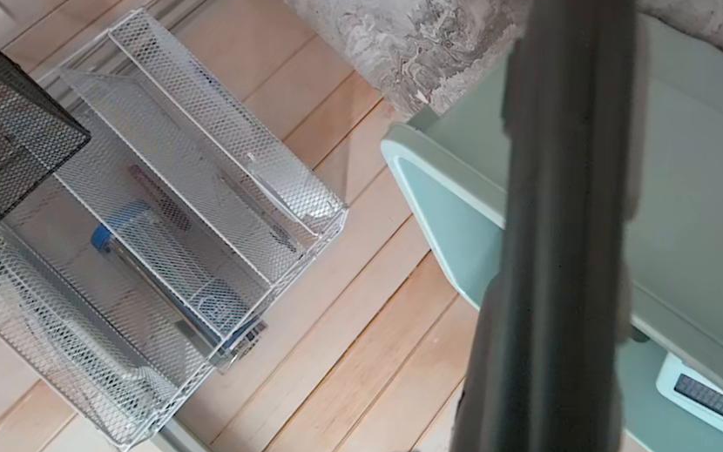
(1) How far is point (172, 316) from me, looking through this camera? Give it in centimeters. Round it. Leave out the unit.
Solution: 72
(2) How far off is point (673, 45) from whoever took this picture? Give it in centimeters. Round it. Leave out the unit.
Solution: 26
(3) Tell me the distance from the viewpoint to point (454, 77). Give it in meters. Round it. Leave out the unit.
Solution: 0.53
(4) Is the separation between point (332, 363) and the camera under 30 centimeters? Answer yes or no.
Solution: No
